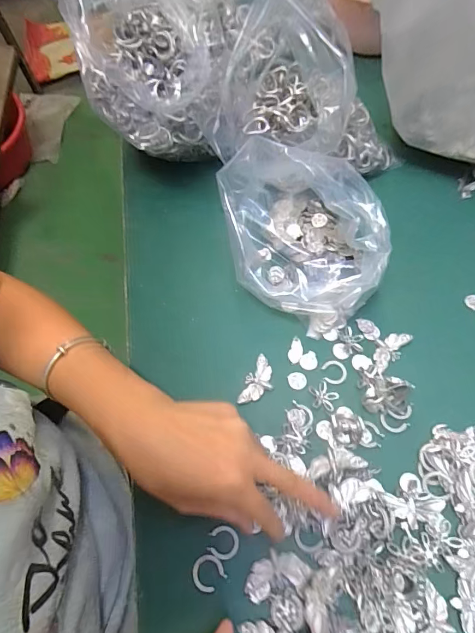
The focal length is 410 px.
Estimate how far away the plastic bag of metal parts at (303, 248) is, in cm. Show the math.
Opposite edges: (308, 150), (308, 336)
True size ≈ 16.7 cm
Size in pixels = 336 - 150 = 186 px
Depth = focal length × true size / size in pixels = 410 × 16.7 / 186 = 36.8 cm
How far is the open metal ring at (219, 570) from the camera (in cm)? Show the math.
Opposite edges: (220, 560), (195, 587)
True size ≈ 2.6 cm
Size in pixels = √((220 - 195)² + (587 - 560)²) = 37 px
Depth = focal length × true size / size in pixels = 410 × 2.6 / 37 = 28.8 cm
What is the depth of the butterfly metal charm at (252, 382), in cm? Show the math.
Opposite edges: (266, 357), (238, 404)
True size ≈ 4.7 cm
Size in pixels = √((266 - 238)² + (404 - 357)²) = 55 px
Depth = focal length × true size / size in pixels = 410 × 4.7 / 55 = 35.0 cm
